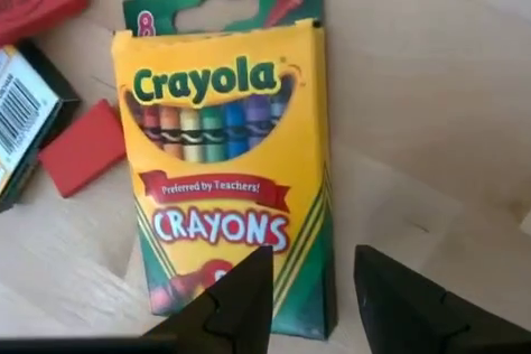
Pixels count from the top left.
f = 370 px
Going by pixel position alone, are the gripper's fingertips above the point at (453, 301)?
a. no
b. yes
b
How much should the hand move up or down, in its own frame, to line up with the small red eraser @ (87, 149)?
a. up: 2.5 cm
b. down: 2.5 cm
a
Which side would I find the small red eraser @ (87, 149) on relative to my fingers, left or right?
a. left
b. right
a
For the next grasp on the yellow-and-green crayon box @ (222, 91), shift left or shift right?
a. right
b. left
b
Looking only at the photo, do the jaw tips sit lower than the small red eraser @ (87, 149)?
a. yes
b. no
a
